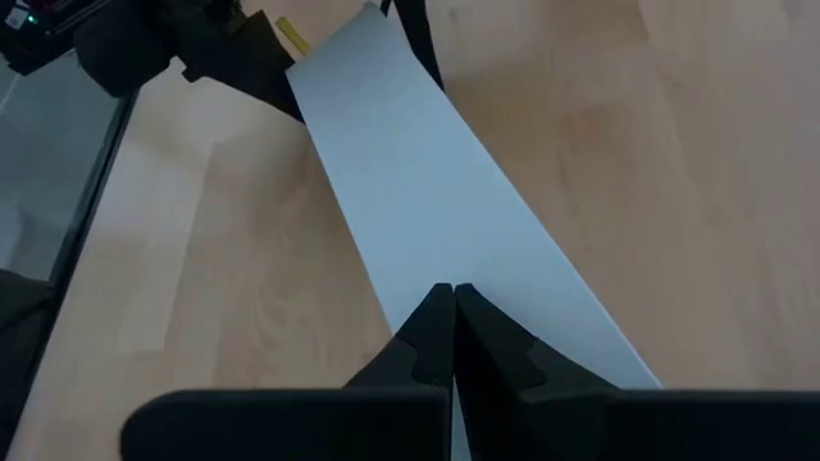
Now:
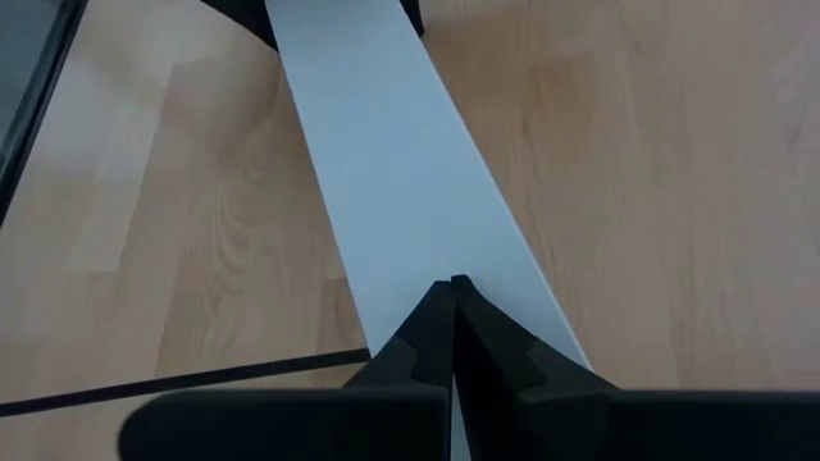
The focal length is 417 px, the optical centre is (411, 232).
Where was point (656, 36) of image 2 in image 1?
[746, 141]
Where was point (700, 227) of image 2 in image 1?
out of view
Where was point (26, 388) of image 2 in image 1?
out of view
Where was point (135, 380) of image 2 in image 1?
out of view
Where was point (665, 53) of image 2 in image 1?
[759, 157]
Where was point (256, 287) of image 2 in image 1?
hidden
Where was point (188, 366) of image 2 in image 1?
out of view
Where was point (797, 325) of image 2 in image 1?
out of view
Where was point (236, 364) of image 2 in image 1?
out of view
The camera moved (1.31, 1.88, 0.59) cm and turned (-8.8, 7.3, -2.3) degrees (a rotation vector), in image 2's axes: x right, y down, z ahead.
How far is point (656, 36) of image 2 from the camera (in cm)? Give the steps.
Same point in image 1: (746, 141)
Lens distortion: small
Without the rotation = (746, 141) rotated by (8.8, -7.3, 2.3) degrees = (682, 95)
Shift in y = 95 - 36 = 59 px
Pixels from centre = 95 - 232 = -137 px
Depth = (focal length * move down - pixels from centre * move ahead) / shift = (417 * 1.88 - (-137) * 0.59) / 59 = (783.96 - (-80.83)) / 59 = 864.79 / 59 = 14.7 cm
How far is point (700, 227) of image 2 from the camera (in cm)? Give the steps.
Same point in image 1: out of view, so can't triangulate
Depth ~ 12.5 cm
